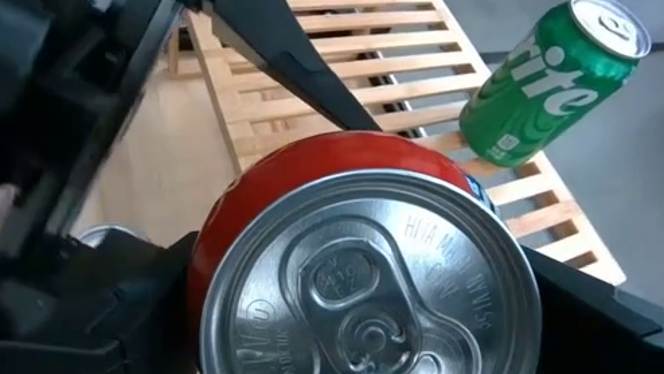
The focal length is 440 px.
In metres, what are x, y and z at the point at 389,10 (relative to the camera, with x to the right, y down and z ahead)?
(0.054, -0.169, 0.417)

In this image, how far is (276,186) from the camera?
0.07 metres

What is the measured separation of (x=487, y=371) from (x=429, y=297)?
1.6cm

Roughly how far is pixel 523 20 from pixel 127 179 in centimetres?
243.8

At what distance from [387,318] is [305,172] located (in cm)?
2.6

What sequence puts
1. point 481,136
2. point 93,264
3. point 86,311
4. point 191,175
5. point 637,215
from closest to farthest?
1. point 86,311
2. point 93,264
3. point 481,136
4. point 191,175
5. point 637,215

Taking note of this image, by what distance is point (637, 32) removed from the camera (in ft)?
0.88

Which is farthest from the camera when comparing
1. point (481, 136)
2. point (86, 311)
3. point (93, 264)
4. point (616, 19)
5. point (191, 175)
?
point (191, 175)

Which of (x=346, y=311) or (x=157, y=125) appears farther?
(x=157, y=125)

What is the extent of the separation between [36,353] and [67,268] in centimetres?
9.7

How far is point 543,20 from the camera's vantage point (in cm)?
27.4

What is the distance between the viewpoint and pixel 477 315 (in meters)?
0.07

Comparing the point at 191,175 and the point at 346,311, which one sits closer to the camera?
the point at 346,311

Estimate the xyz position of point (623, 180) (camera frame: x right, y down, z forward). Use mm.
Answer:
(1271, -27, 1940)

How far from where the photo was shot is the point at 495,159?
33.4cm

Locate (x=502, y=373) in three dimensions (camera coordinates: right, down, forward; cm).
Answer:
(2.8, 3.1, 7.4)

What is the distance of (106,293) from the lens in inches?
2.84

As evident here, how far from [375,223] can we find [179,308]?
3.9cm

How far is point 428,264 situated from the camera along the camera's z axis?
0.07 metres

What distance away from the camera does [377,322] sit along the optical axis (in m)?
0.07

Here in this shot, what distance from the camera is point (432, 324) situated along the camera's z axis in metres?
0.07

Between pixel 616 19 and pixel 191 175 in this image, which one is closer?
pixel 616 19

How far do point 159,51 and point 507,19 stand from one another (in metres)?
2.53
